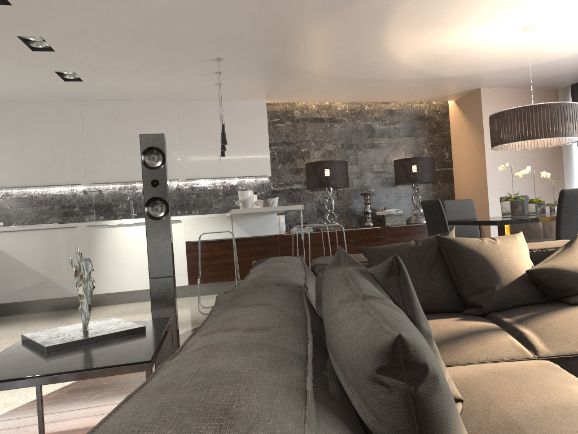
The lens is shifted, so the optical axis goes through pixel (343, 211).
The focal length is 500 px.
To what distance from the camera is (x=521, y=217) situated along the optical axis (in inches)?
169

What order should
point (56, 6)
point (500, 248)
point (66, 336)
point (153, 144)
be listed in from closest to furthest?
point (66, 336), point (153, 144), point (500, 248), point (56, 6)

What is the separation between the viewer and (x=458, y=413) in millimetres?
865

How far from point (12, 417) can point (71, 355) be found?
5.17 feet

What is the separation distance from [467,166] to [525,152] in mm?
815

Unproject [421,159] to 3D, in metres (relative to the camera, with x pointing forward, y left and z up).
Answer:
(6.97, -1.10, 0.74)

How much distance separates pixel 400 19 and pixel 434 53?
3.65 feet

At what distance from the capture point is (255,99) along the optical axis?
6.66 metres

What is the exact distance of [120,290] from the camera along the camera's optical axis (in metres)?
5.88

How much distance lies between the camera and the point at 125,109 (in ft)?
20.5

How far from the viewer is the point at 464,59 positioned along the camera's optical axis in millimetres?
5481

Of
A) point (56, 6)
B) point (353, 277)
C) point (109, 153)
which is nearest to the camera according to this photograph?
point (353, 277)

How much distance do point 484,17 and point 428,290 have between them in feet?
9.97

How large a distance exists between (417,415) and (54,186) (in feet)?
21.2

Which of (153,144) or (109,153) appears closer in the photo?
(153,144)

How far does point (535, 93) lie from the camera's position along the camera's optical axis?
714 cm

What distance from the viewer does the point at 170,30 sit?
410 cm

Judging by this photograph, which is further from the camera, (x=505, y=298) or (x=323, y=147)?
(x=323, y=147)

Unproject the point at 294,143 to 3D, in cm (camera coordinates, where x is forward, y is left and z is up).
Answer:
(715, 70, 98)

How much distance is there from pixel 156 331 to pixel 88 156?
5348mm

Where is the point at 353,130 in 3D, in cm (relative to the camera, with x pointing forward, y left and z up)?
(738, -15, 121)

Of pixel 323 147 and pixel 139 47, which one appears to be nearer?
pixel 139 47

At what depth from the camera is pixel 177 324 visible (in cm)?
203
